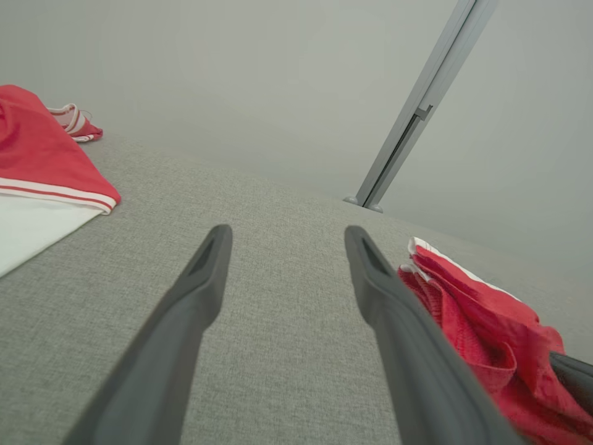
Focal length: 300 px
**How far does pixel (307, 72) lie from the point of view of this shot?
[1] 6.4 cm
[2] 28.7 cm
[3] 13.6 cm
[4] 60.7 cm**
4

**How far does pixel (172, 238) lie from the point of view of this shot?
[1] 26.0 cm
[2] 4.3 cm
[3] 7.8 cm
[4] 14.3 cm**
1

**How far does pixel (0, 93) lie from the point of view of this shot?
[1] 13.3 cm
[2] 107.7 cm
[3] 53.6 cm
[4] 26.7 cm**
4

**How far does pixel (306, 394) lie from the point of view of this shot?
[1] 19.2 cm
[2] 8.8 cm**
1

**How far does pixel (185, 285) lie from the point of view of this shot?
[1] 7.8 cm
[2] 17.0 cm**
1

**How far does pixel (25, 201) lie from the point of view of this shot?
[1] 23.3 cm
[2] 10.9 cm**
1

